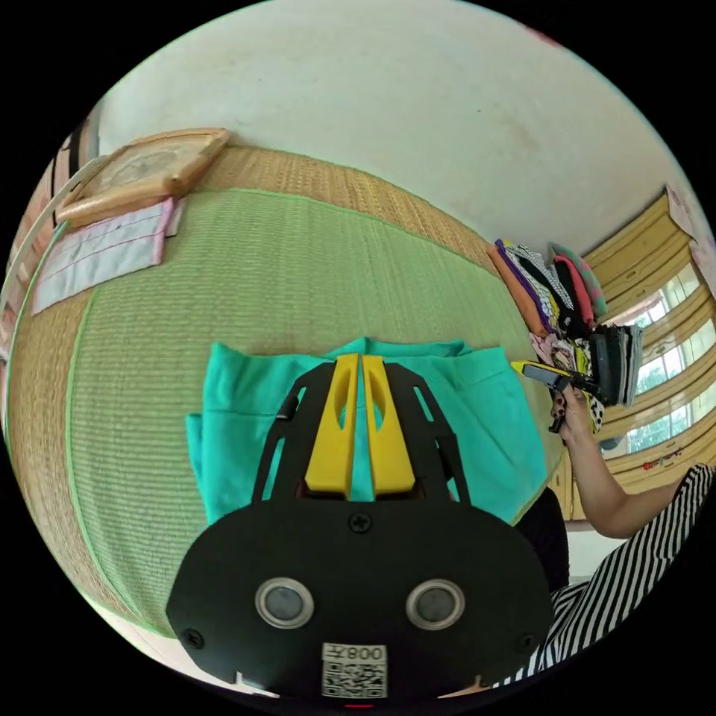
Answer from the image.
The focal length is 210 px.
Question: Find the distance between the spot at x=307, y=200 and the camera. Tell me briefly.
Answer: Depth: 47 centimetres.

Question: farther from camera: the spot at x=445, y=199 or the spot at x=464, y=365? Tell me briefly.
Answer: The spot at x=445, y=199 is the farther one.

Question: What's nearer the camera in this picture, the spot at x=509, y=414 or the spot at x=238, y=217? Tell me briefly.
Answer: It's the spot at x=238, y=217.

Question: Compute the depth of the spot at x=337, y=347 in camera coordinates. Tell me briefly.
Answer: Somewhere near 38 centimetres.

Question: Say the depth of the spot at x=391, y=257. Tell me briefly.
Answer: Somewhere near 54 centimetres.

